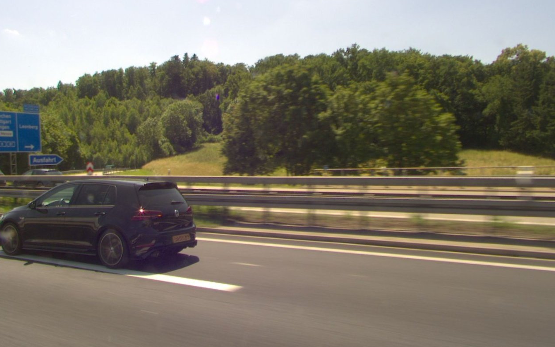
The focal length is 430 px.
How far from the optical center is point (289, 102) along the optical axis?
113 feet

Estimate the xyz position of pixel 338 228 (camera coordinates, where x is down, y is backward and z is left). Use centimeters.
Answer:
(135, -1136, -152)

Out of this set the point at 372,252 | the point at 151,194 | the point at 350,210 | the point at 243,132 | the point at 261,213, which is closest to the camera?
the point at 151,194

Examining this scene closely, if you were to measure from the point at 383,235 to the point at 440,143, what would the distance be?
2198 cm

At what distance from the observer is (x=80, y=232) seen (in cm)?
696

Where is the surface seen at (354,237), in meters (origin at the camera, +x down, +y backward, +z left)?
(1.41, -10.26, -1.74)

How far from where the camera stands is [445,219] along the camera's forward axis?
11.9 meters

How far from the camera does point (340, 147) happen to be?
106 feet

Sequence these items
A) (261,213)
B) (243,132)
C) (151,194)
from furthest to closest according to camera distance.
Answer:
(243,132)
(261,213)
(151,194)

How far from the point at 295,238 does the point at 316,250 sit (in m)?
1.86

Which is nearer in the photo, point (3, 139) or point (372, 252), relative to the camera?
point (372, 252)

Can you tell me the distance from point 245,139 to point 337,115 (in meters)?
10.6

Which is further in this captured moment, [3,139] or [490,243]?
[3,139]

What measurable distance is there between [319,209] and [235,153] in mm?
28470

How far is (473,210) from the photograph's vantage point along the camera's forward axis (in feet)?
31.6

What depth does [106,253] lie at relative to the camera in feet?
22.4

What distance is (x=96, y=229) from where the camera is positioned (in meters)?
6.89

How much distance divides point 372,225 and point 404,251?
98.8 inches

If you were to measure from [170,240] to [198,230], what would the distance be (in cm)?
45

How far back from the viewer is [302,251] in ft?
28.8

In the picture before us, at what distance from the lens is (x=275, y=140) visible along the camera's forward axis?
36770 millimetres

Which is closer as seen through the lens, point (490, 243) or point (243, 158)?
point (490, 243)

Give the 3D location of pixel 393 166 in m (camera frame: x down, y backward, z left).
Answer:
(-0.48, -31.57, -7.99)
